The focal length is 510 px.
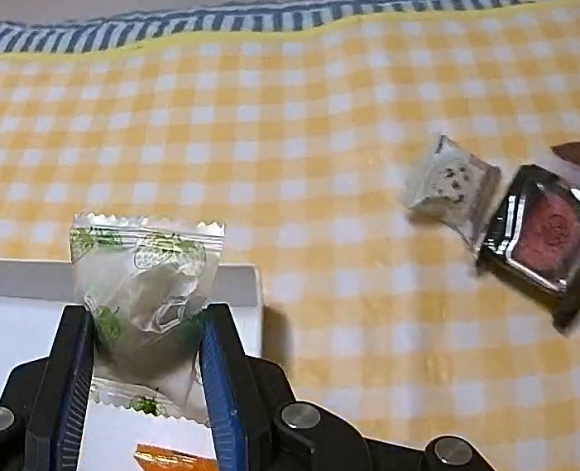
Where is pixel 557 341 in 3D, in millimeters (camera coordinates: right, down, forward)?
(171, 66, 284)

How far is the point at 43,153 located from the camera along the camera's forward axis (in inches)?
16.18

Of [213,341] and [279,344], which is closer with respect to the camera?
[213,341]

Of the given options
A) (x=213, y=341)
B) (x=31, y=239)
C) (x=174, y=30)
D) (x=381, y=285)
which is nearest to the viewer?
(x=213, y=341)

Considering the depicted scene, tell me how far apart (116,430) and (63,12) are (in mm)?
514

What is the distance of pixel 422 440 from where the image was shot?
268mm

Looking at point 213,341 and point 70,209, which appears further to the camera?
point 70,209

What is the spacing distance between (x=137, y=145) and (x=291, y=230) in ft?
0.507

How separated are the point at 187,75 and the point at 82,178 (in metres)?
0.134

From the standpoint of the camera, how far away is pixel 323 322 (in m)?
0.318

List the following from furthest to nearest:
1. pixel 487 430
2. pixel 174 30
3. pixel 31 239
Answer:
pixel 174 30 > pixel 31 239 > pixel 487 430

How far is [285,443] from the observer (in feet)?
0.268

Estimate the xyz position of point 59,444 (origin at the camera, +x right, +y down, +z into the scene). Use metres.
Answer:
(-0.035, 0.035, 0.073)

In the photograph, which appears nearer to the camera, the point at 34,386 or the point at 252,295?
the point at 34,386

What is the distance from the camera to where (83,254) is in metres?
0.116

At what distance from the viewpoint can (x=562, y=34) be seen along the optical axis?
1.295 feet

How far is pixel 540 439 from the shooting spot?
25.5 cm

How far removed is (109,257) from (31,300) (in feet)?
0.858

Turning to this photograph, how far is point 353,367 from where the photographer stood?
29.9 cm

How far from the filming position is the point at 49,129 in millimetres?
424

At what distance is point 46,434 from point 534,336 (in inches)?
11.45

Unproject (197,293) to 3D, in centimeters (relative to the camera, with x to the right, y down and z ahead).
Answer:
(-2.1, 1.3, 11.7)

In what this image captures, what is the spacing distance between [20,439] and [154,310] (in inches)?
1.90
